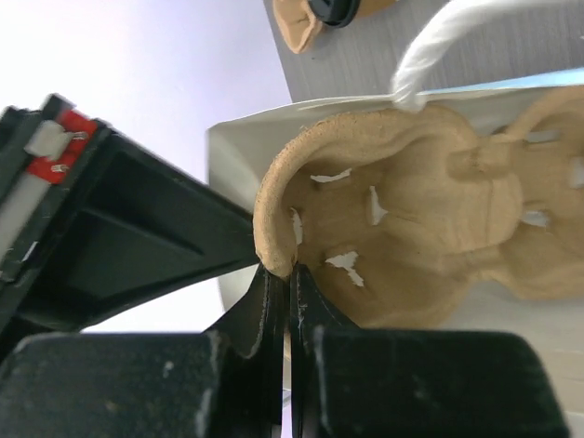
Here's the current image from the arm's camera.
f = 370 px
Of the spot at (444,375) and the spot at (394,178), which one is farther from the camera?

the spot at (394,178)

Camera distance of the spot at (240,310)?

0.089m

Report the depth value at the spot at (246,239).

0.152m

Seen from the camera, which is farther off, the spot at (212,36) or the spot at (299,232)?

the spot at (212,36)

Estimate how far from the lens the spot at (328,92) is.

0.633m

